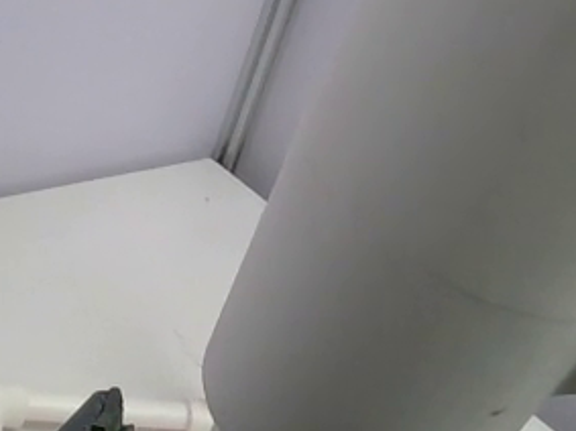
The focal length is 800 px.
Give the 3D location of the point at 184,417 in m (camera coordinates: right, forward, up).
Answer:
(-0.084, 0.630, -0.163)

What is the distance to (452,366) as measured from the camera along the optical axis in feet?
0.226

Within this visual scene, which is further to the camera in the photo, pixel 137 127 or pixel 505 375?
pixel 137 127

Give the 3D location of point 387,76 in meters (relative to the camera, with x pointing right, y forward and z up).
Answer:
(0.008, 0.064, 0.011)

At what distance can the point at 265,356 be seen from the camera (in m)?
0.078

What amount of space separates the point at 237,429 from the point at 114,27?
0.792 meters

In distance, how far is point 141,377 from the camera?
66.7 centimetres

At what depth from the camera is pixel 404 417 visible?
73 millimetres

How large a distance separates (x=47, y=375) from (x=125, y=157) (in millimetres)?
371

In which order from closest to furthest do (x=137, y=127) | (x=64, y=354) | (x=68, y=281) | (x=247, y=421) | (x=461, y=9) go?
(x=461, y=9) < (x=247, y=421) < (x=64, y=354) < (x=68, y=281) < (x=137, y=127)

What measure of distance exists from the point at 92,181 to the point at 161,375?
308mm

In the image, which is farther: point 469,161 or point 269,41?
point 269,41

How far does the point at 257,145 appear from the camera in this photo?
109.2 centimetres

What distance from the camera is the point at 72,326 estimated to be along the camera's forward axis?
2.267 ft

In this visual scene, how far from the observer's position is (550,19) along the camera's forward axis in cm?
5.5

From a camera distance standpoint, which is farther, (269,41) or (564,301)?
(269,41)

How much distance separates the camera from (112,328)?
0.708 m

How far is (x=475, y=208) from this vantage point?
62 millimetres

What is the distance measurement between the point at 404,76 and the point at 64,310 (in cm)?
68.3

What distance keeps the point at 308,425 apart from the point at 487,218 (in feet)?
0.091

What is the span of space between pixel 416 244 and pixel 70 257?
0.743 m

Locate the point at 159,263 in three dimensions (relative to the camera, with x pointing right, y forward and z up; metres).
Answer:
(-0.132, 0.816, -0.050)

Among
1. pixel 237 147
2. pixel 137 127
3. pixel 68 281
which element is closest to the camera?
pixel 68 281
